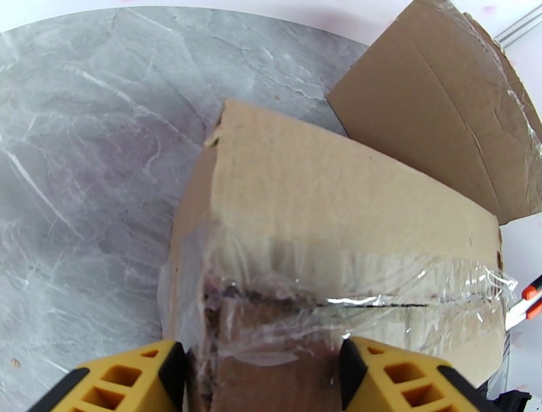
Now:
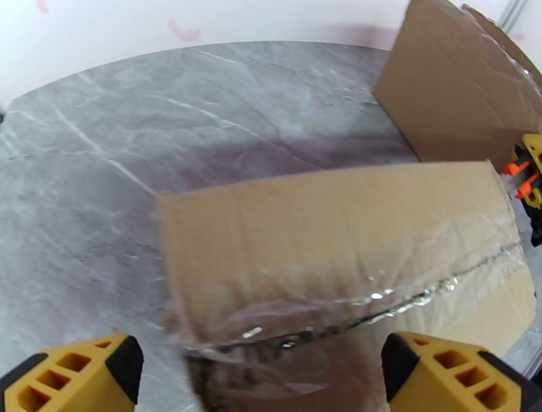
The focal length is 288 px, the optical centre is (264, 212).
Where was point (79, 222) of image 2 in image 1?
out of view
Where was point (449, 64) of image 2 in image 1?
[440, 84]
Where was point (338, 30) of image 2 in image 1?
[305, 10]
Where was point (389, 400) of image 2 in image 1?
on the gripper
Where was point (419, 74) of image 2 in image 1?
[396, 84]
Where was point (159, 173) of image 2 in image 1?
[55, 173]
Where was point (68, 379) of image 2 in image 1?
on the gripper
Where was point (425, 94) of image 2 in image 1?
[396, 108]
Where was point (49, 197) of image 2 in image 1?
out of view
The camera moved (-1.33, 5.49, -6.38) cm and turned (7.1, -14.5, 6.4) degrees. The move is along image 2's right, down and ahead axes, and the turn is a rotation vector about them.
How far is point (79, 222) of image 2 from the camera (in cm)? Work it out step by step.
Match in image 1: out of view, so can't triangulate
Depth by eye ≈ 26.5 cm
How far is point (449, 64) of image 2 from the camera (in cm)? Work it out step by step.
Match in image 1: (440, 84)
Lens distortion: too large to triangulate
Depth by eye ≈ 24.2 cm
